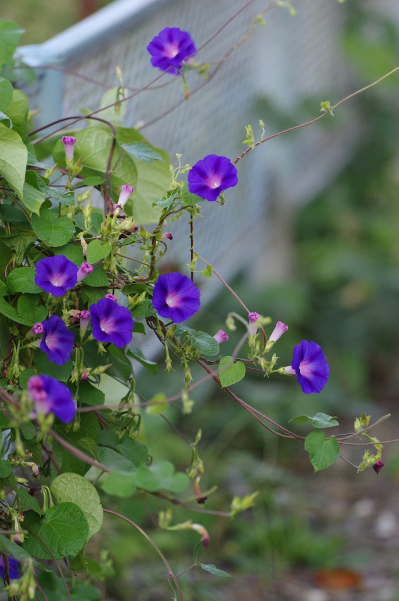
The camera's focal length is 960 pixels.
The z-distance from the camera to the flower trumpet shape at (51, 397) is 32.1 inches.
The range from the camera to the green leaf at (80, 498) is 39.7 inches.
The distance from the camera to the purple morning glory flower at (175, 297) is 38.4 inches.
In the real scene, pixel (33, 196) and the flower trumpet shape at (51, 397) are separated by 10.3 inches, point to point.
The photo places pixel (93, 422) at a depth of 42.0 inches.
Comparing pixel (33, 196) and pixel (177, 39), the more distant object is pixel (177, 39).
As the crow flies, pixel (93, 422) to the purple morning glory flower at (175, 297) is 7.4 inches.
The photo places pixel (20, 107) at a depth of 44.8 inches.
